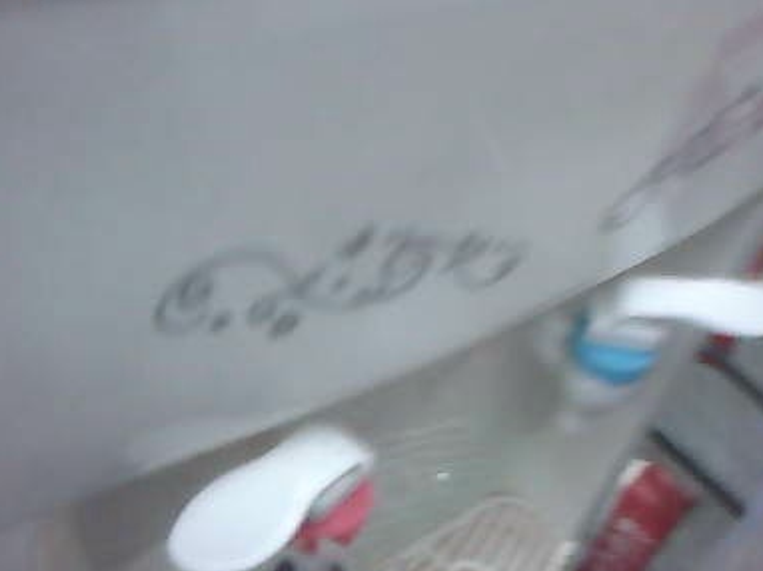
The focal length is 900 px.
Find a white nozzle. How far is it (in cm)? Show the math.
Position in the image: (250, 510)
Endpoints: (236, 467), (295, 533)
Size in the image = √((295 - 236)² + (533 - 467)²) = 89 px
Physical size ≈ 1.8 cm
Distance from the camera = focal length · physical size / size in the image = 900 · 1.8 / 89 = 18.2 cm
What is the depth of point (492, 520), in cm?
43.6
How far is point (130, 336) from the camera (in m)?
0.145
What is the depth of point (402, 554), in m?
0.417
